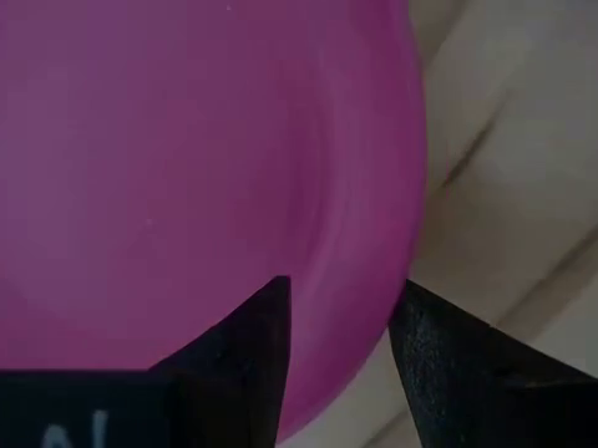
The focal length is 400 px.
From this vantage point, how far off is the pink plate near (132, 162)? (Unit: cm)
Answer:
11.9 centimetres
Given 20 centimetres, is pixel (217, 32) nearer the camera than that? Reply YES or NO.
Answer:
YES
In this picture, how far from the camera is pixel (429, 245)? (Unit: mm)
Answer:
107 millimetres
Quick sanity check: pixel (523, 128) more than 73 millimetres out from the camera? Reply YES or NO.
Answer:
YES
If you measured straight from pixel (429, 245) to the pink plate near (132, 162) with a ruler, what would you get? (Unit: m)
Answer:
0.087 metres
